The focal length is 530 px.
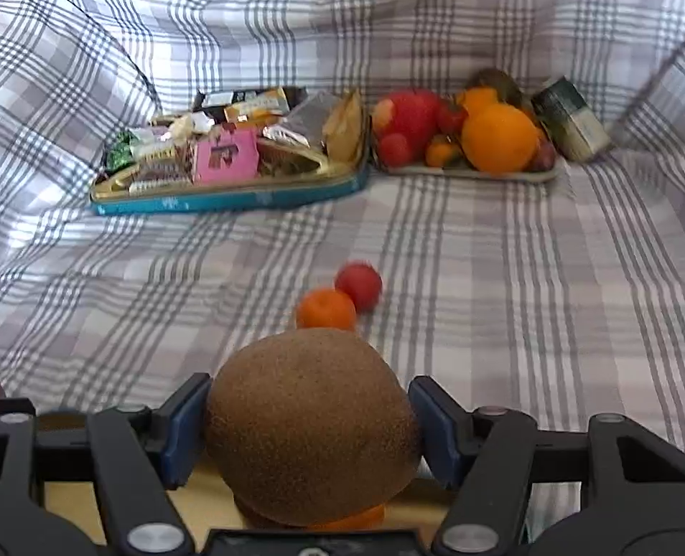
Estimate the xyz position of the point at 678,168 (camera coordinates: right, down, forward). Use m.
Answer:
(0.291, -0.091, 0.390)

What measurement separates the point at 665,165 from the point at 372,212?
27.8cm

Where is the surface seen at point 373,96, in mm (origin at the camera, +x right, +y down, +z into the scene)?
(40, -226, 642)

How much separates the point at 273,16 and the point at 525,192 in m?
0.330

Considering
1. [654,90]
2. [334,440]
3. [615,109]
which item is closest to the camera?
[334,440]

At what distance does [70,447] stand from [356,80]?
2.059ft

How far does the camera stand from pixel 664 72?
1.522ft

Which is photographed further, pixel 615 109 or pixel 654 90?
pixel 615 109

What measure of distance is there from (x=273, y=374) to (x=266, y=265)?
33.1 centimetres

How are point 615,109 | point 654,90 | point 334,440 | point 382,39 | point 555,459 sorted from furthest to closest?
point 382,39 > point 615,109 > point 654,90 > point 334,440 > point 555,459

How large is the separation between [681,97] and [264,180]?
42.3 cm

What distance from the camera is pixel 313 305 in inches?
13.78

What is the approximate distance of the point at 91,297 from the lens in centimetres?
42.3

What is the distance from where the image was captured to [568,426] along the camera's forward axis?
28.5 centimetres

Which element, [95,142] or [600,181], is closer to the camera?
[600,181]

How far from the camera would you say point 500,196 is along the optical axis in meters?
0.485

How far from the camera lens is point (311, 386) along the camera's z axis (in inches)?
4.44

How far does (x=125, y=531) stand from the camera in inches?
2.24

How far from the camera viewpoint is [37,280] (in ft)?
1.501

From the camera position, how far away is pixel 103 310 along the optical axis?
1.346 feet

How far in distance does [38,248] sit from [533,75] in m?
0.588

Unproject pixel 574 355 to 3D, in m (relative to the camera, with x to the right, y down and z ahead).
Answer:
(0.152, 0.052, 0.326)

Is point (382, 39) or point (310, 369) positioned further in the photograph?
point (382, 39)
